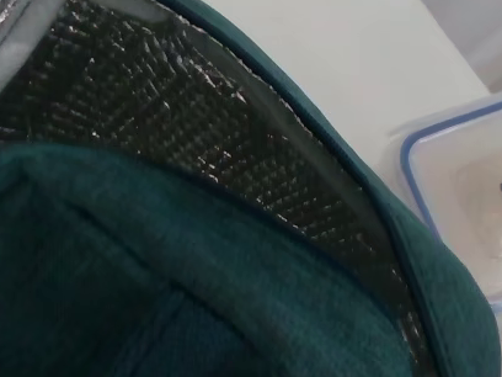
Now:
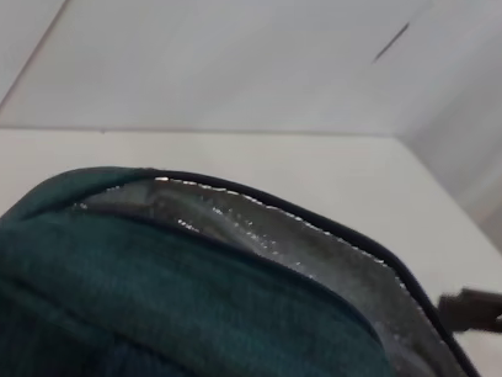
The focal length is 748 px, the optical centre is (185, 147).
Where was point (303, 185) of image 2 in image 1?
[303, 34]
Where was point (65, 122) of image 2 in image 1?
out of view
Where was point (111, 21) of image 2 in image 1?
out of view
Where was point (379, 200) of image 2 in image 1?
[381, 52]
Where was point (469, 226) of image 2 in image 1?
[472, 83]
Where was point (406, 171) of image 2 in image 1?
[414, 25]
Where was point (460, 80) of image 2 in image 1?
out of view
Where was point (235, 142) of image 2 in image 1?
out of view
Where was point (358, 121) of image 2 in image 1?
out of view
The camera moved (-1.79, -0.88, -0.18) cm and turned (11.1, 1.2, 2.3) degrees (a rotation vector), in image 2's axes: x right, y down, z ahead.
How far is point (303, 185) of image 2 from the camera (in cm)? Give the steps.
Match in image 1: (303, 34)
Lens distortion: small
With the camera's turn undone = (303, 34) rotated by (-11.1, -1.2, -2.3) degrees = (284, 176)
Parallax in x = 284 - 303 = -19 px
Pixels from centre = 284 - 185 = 99 px
Depth = (focal length * move right - pixels from centre * move ahead) / parallax = (748 * (-1.79) - 99 * (-0.18)) / (-19) = (-1338.92 - (-17.82)) / (-19) = -1321.1 / (-19) = 69.5 cm
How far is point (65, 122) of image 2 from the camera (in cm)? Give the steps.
Match in image 1: out of view, so can't triangulate
Depth ~ 52.1 cm
